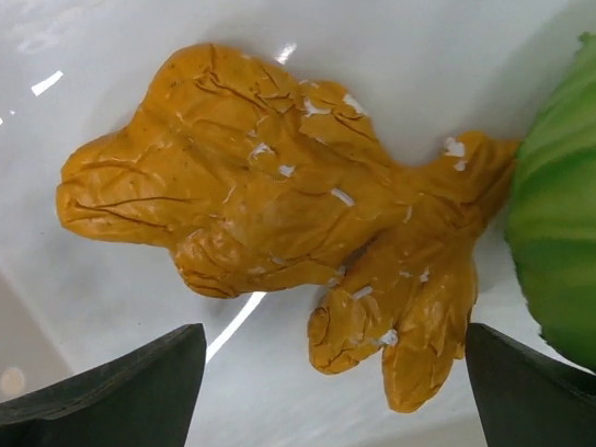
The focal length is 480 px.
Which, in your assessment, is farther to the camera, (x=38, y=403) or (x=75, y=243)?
(x=75, y=243)

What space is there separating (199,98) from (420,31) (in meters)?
0.06

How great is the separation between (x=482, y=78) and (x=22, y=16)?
4.88 inches

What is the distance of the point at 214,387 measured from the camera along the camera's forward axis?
0.18m

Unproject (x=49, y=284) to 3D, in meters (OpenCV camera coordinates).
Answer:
(-0.081, 0.020, 0.163)

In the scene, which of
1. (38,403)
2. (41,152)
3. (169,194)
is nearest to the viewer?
(38,403)

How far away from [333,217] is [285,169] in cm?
1.7

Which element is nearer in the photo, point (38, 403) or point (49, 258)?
point (38, 403)

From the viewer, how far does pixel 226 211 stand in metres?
0.12

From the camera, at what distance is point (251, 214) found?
121mm

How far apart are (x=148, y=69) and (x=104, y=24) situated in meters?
0.01

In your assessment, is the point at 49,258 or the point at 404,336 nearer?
the point at 404,336

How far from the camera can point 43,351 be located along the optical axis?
0.17 metres

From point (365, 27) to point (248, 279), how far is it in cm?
7.4

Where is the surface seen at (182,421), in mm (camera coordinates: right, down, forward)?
(-30, 51, 127)

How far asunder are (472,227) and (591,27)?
6.4cm

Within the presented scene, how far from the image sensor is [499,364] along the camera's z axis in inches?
4.44

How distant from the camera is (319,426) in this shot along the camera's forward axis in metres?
0.19

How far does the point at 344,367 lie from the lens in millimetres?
143

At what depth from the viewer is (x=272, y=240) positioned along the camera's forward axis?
0.402ft

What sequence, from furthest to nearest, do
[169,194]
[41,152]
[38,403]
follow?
[41,152] > [169,194] > [38,403]

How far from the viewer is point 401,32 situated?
0.13 m

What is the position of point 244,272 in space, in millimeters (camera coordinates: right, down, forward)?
(-14, 13, 127)
